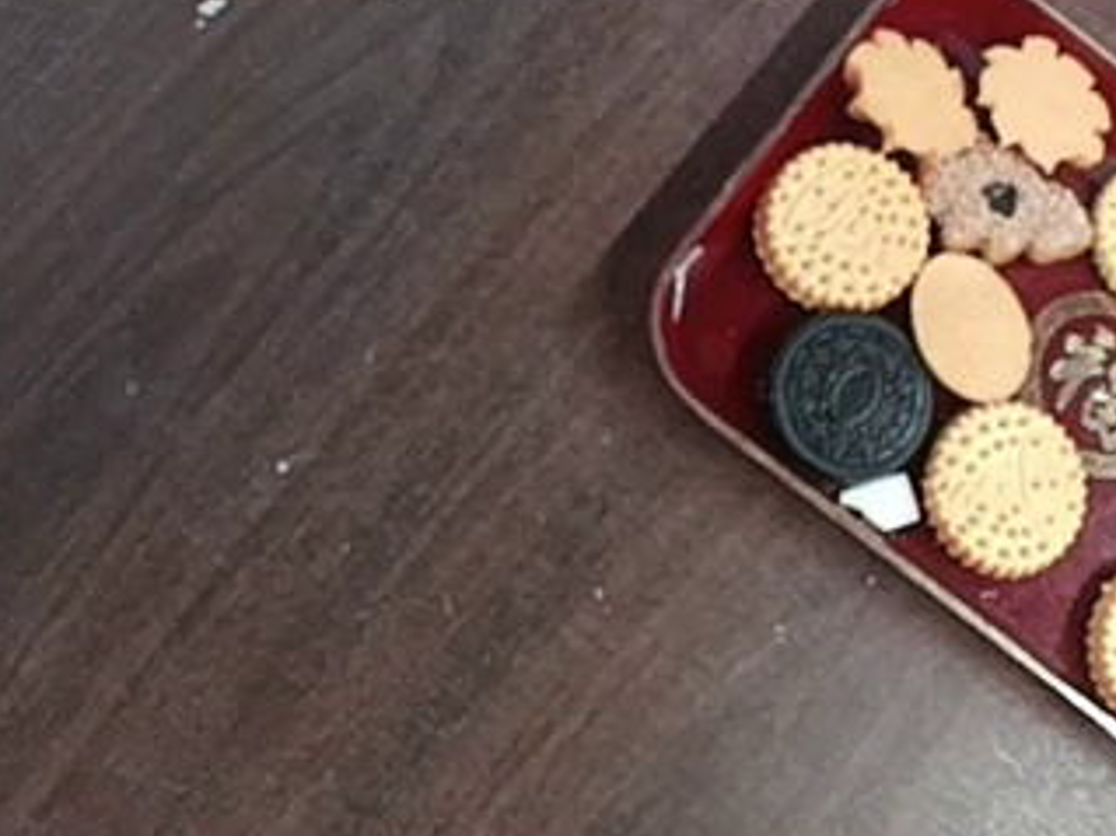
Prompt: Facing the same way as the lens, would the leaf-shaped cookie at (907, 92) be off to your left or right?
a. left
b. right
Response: b. right

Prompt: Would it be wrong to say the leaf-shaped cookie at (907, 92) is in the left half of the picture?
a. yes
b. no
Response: a. yes

